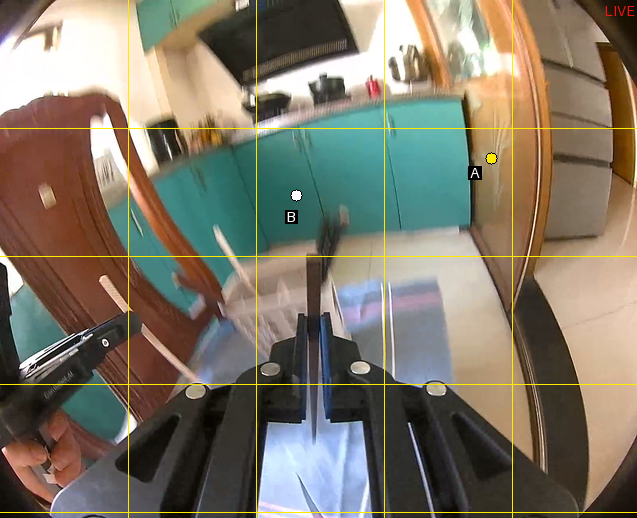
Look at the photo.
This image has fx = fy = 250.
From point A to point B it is 100 centimeters.
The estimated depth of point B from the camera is 131 centimeters.
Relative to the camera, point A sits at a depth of 75 centimeters.
